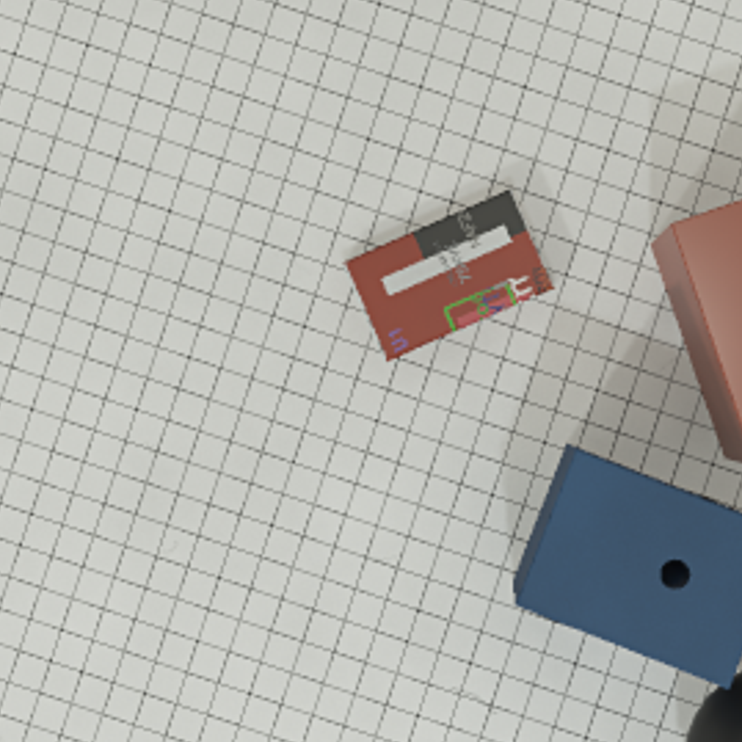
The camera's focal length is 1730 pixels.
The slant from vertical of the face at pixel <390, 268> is 90 degrees.
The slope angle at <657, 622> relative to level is 0 degrees.
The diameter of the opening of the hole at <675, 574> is 0.3 inches.
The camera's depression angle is 86 degrees.
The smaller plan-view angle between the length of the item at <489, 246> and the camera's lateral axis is 24 degrees.
